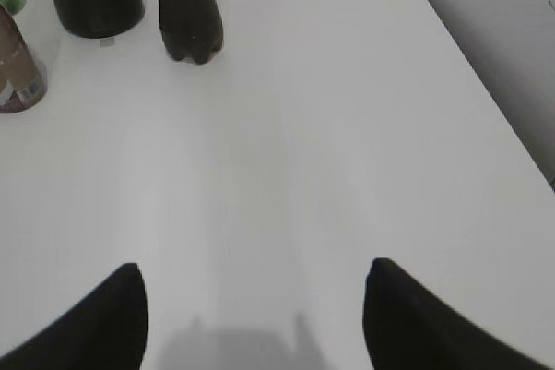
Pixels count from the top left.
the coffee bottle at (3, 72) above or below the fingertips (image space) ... above
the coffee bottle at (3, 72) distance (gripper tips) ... 33 centimetres
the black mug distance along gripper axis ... 37 centimetres
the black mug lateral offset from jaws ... left: 15 centimetres
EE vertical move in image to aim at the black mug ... up
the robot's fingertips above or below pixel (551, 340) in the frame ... above
